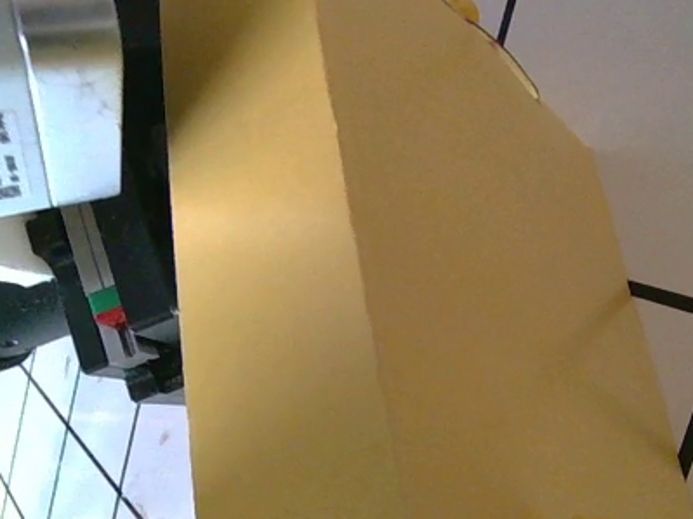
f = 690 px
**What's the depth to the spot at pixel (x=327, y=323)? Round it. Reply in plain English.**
Looking through the camera, the spot at pixel (x=327, y=323) is about 0.08 meters away.

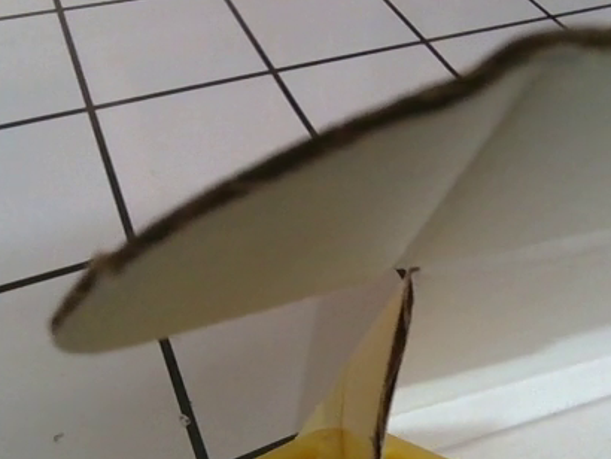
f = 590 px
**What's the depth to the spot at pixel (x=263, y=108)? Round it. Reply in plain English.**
Looking through the camera, the spot at pixel (x=263, y=108) is about 0.31 meters away.

